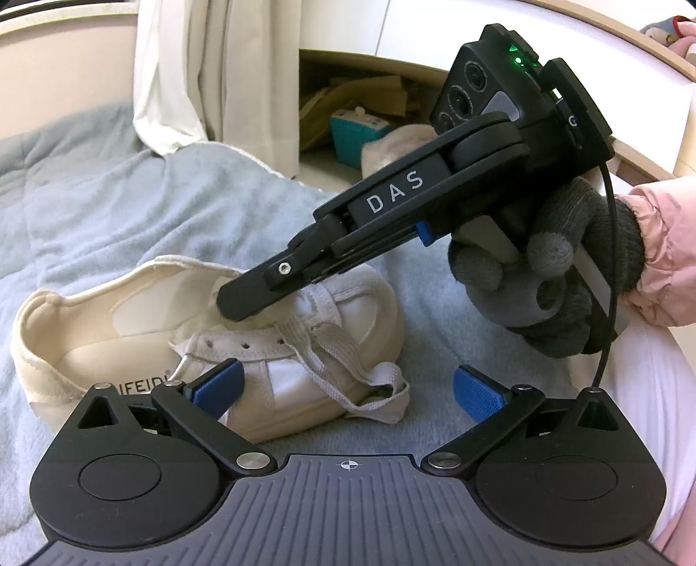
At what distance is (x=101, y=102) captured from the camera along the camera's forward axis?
0.448 meters

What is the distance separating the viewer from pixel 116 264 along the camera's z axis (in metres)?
0.246

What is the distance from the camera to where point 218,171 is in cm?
43.8

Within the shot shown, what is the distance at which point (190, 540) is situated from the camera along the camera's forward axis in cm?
3.6

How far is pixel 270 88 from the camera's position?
49.4cm

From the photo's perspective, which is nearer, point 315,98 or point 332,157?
point 315,98

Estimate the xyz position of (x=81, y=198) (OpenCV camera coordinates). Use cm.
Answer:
(-34.7, -11.9, 30.4)

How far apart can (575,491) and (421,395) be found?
0.186 m

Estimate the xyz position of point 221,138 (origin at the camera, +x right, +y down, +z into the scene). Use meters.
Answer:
(-0.236, -0.285, 0.528)

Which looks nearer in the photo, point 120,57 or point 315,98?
point 120,57

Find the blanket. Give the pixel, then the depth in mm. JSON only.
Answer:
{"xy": [108, 196], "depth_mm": 327}

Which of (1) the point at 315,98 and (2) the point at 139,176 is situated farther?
(1) the point at 315,98

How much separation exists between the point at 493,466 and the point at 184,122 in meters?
0.666

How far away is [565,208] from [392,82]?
2.519ft

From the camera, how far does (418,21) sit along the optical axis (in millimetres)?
392

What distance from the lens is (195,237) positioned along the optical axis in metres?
0.312

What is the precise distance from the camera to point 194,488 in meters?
0.049

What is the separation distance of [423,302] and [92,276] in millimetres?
310
